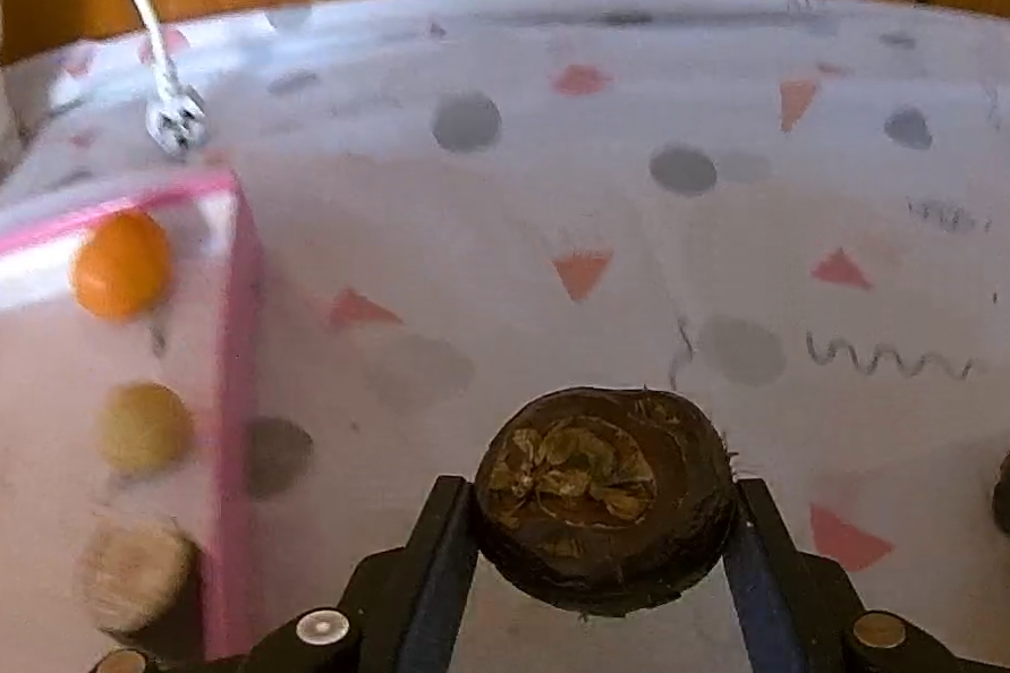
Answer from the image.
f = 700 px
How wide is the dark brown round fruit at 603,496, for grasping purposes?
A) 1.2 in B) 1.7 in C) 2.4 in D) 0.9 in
B) 1.7 in
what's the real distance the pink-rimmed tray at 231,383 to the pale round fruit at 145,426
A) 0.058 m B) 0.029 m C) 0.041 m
B) 0.029 m
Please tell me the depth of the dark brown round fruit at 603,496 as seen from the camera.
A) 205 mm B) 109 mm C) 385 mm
B) 109 mm
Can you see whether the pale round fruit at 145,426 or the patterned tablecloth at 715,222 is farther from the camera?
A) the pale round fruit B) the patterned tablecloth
B) the patterned tablecloth
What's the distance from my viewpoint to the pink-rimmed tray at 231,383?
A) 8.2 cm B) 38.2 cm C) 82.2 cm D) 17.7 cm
D) 17.7 cm
